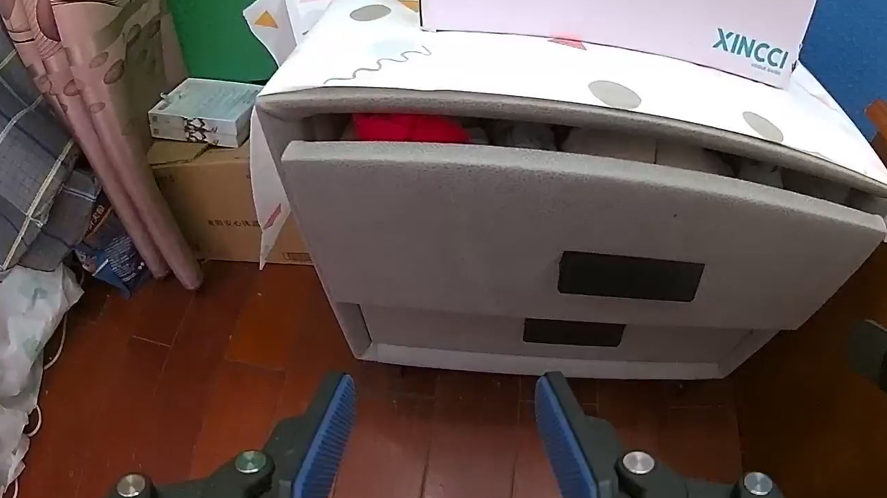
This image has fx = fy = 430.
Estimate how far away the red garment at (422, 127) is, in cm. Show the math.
Physical size ~ 6.5 cm
Endpoints: (355, 126), (465, 129)
Apparent size = sqrt((465 - 355)**2 + (129 - 126)**2) = 110 px
Distance = focal length * physical size / apparent size = 430 * 6.5 / 110 = 25.4 cm
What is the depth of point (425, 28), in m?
0.260
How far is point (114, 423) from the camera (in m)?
0.527
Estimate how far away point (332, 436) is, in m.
0.095
